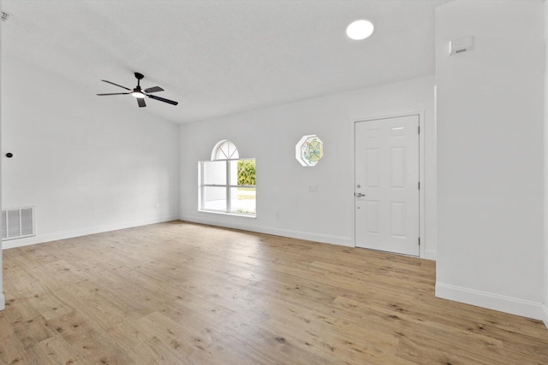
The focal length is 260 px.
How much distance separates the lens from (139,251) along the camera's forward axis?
4105mm

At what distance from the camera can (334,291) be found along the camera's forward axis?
265 centimetres

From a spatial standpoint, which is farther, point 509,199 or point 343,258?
point 343,258

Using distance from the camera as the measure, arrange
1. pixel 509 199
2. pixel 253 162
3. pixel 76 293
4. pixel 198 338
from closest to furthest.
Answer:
pixel 198 338
pixel 509 199
pixel 76 293
pixel 253 162

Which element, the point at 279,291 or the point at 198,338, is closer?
the point at 198,338

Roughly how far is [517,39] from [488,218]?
1586 mm

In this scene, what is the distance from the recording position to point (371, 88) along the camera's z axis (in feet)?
13.3

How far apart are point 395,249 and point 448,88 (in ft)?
7.91

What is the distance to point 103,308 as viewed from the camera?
2350mm

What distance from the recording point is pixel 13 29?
11.9 feet

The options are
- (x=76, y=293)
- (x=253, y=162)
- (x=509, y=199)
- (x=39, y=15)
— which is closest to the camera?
(x=509, y=199)

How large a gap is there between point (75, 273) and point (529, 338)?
4561 mm

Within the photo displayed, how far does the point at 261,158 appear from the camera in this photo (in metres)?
5.35

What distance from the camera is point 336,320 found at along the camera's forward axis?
2127mm

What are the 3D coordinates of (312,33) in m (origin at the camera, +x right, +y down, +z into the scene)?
(0.45, -1.73, 2.96)

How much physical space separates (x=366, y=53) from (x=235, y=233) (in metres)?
3.93

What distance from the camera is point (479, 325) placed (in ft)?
6.70

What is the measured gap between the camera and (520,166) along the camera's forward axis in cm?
221

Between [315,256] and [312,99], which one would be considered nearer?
[315,256]

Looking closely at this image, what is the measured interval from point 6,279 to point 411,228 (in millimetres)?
5291

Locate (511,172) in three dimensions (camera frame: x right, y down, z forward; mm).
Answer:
(2081, -90, 2234)

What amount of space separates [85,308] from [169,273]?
0.95 meters

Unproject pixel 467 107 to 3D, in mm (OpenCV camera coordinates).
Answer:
(1831, -711, 2408)
